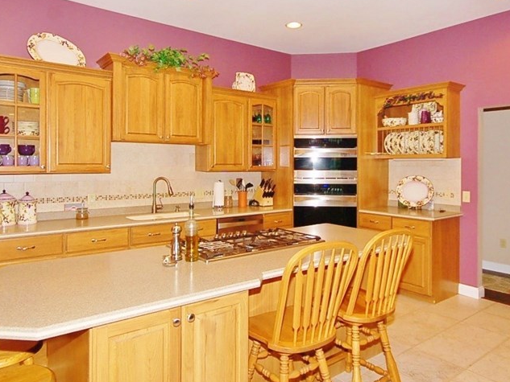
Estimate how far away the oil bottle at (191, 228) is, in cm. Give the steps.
Edges: (191, 196), (192, 262)
Physical size ≈ 39.5 cm
Apparent size = √((192 - 191)² + (262 - 196)²) = 66 px
Focal length ≈ 360 px
Distance from the camera = focal length × physical size / apparent size = 360 × 39.5 / 66 = 215.5 cm
